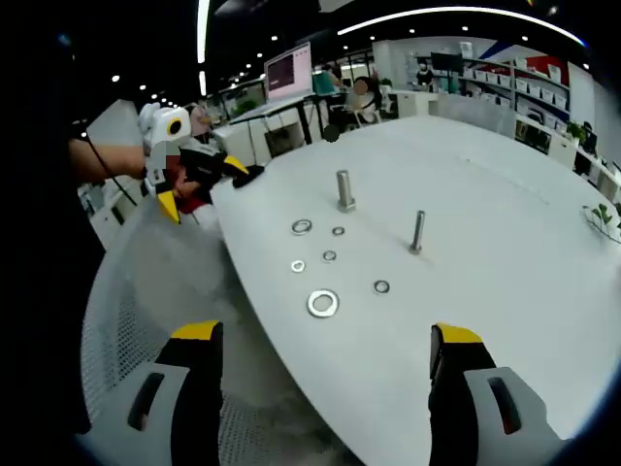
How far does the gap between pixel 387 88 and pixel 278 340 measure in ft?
11.735

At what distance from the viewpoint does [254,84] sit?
138.75 inches

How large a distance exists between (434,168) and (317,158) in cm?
31.7

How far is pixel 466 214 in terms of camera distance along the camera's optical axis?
0.886 feet

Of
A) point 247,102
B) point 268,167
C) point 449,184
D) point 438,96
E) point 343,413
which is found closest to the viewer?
point 343,413

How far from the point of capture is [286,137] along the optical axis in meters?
2.162

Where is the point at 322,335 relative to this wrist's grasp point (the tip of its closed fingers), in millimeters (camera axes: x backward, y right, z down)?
(-63, 0, 35)

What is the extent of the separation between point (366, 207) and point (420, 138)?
46.3cm

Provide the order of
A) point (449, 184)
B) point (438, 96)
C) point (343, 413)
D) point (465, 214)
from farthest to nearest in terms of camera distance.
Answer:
point (438, 96) → point (449, 184) → point (465, 214) → point (343, 413)

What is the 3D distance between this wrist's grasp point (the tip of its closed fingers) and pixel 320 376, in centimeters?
7.0

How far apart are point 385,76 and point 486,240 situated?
4274mm

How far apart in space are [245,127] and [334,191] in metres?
1.974

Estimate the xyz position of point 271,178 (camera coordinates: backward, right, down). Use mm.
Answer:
(-520, -124, -157)

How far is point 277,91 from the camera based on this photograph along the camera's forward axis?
0.759 m

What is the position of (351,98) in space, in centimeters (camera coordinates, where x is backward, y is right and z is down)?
(-192.0, 37.8, -156.8)

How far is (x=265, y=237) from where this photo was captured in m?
0.328

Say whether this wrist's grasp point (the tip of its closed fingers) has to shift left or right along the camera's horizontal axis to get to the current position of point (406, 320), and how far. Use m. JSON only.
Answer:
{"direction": "right", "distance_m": 0.083}

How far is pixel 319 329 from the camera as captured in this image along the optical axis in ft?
0.636

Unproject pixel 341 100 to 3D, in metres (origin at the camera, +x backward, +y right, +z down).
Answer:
(-2.250, 0.298, -1.790)

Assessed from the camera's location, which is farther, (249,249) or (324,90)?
(324,90)

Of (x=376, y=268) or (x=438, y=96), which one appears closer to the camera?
(x=376, y=268)

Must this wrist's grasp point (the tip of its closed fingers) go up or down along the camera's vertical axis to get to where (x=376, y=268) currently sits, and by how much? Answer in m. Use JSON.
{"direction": "up", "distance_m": 0.025}

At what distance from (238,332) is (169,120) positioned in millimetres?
302

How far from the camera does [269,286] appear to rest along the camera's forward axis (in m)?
0.249

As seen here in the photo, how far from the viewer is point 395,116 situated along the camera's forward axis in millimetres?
2753

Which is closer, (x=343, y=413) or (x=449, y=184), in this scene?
(x=343, y=413)

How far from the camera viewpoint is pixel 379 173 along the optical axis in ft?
1.380
